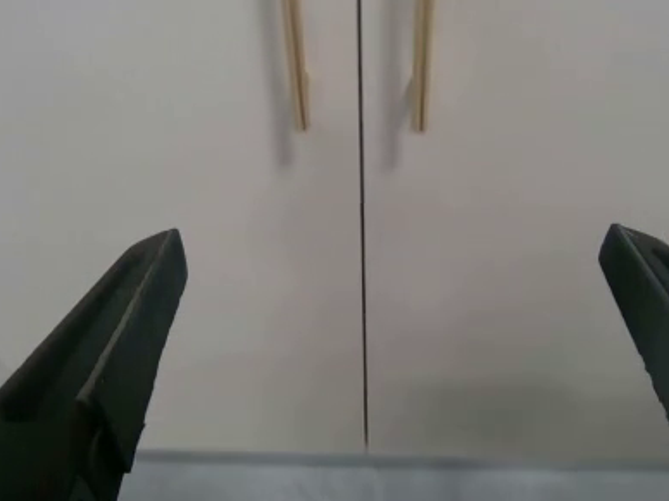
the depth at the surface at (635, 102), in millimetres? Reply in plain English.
The surface at (635, 102) sits 393 mm from the camera.

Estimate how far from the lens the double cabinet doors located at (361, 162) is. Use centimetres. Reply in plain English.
The estimated depth of the double cabinet doors located at (361, 162) from the camera is 43.4 cm.

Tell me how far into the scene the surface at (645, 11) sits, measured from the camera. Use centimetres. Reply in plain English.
Seen from the camera, the surface at (645, 11) lies at a depth of 35.4 cm.

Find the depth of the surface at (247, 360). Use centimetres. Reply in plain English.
The camera is separated from the surface at (247, 360) by 58.9 cm.

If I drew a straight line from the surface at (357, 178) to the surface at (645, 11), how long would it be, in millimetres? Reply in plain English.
The surface at (357, 178) and the surface at (645, 11) sit about 225 mm from each other.

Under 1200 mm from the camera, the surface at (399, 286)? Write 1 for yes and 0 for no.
1

